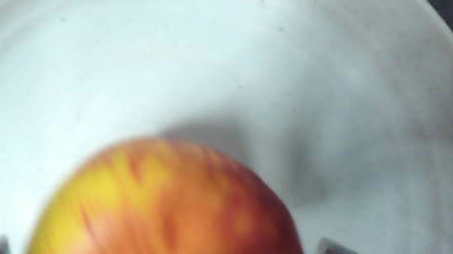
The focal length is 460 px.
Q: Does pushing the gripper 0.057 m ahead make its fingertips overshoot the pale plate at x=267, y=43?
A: Yep.
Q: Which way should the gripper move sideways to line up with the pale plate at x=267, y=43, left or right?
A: right
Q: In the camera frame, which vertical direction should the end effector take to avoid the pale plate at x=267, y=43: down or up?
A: down
